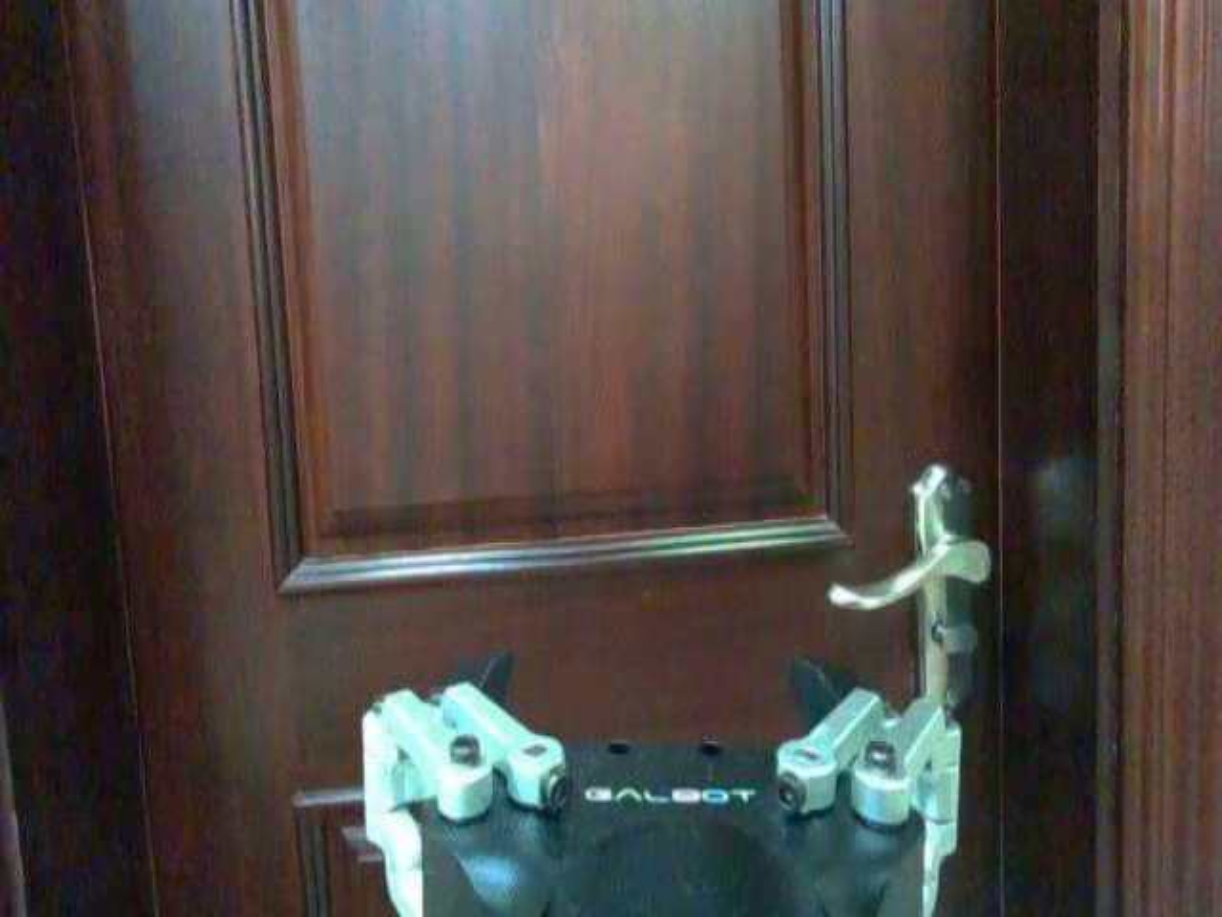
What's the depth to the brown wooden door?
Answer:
Approximately 468 millimetres.
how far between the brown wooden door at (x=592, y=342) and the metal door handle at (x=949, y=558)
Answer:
It's about 279 millimetres.
